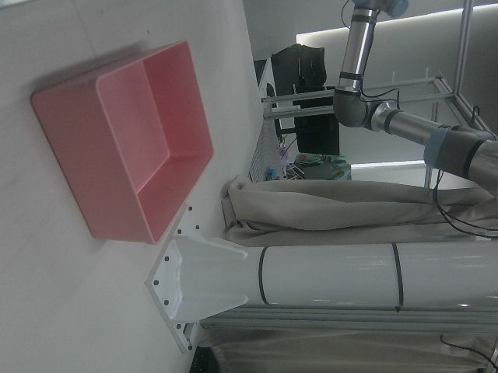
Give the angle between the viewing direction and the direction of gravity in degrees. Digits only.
76
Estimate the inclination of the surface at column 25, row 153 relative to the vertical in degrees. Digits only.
90
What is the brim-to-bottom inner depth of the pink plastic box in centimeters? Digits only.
9.7
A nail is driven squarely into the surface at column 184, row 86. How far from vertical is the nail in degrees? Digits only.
89
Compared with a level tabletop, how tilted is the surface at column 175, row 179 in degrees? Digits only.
89
